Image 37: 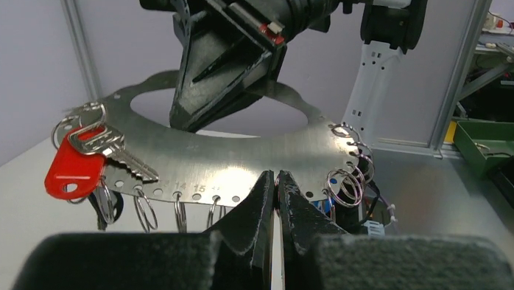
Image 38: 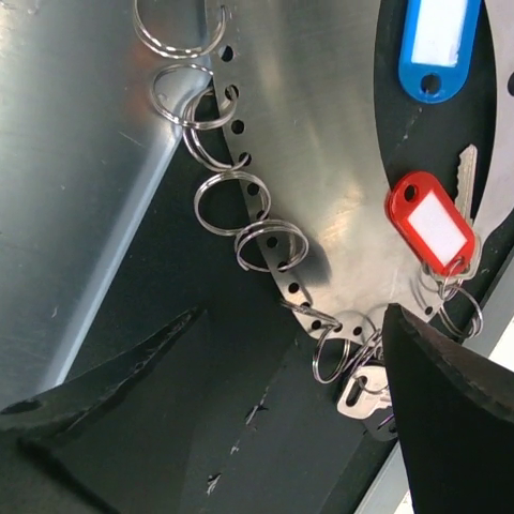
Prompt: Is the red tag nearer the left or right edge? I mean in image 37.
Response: left

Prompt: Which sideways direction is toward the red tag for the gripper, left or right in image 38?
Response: right

